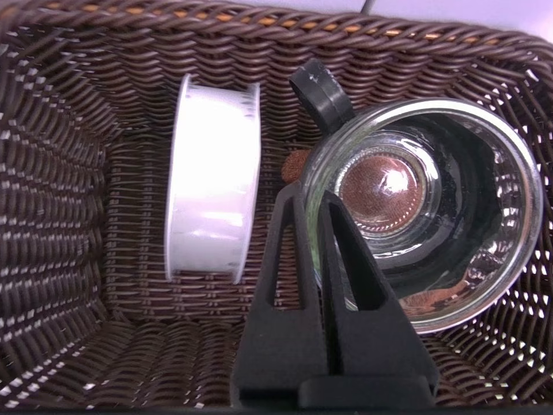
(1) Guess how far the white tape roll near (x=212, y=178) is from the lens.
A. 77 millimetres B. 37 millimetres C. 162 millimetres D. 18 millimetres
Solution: C. 162 millimetres
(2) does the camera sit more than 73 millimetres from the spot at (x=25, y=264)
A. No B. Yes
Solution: B. Yes
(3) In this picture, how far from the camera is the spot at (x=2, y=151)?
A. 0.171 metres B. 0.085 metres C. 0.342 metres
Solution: A. 0.171 metres
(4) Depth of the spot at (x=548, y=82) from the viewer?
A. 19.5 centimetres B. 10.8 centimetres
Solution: A. 19.5 centimetres
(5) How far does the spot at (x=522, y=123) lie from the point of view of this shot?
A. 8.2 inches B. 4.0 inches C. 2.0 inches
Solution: A. 8.2 inches
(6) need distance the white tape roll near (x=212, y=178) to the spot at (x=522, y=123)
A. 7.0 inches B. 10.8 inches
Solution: A. 7.0 inches
